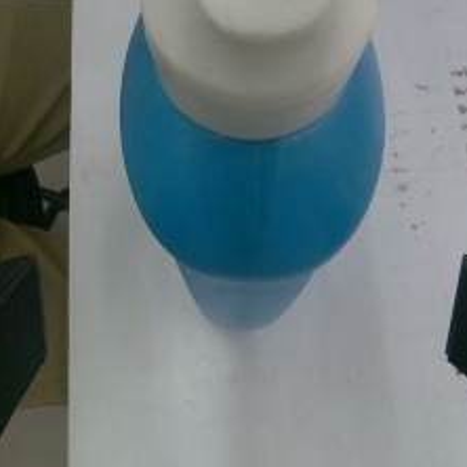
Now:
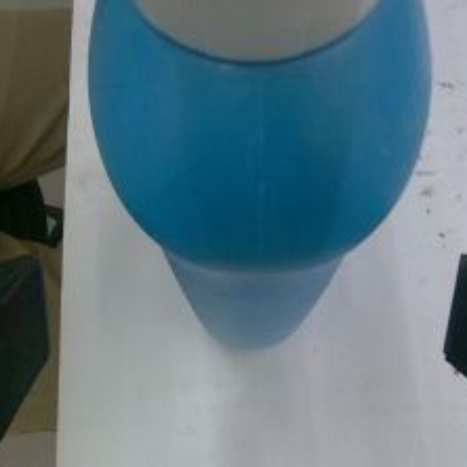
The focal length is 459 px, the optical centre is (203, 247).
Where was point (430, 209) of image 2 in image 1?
[404, 203]
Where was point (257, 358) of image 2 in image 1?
[248, 338]
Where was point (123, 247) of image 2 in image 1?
[125, 237]
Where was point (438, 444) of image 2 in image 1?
[406, 412]
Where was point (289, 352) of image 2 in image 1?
[276, 332]
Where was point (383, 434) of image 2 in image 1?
[359, 403]
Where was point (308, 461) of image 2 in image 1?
[292, 428]
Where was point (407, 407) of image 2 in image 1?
[380, 380]
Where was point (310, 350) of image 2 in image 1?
[295, 330]
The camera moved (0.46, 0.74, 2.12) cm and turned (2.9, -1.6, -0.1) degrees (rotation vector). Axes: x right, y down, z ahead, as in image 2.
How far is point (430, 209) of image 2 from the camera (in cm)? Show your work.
In image 1: (404, 203)
Lens distortion: small
With the camera's turn undone = (404, 203) rotated by (-2.9, 1.6, 0.1) degrees = (419, 226)
Shift in y = 226 − 209 = 17 px
Pixels from centre = 226 − 247 = -21 px
Depth = (focal length × move down − pixels from centre × move ahead) / shift = (459 × 0.74 − (-21) × 2.12) / 17 = (339.66 − (-44.52)) / 17 = 384.18 / 17 = 22.6 cm
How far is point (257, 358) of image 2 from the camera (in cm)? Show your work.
In image 1: (248, 338)
Lens distortion: small
With the camera's turn undone = (248, 338) rotated by (-2.9, 1.6, 0.1) degrees = (261, 363)
Shift in y = 363 − 358 = 5 px, too small to triangulate
Depth ≈ 21.2 cm
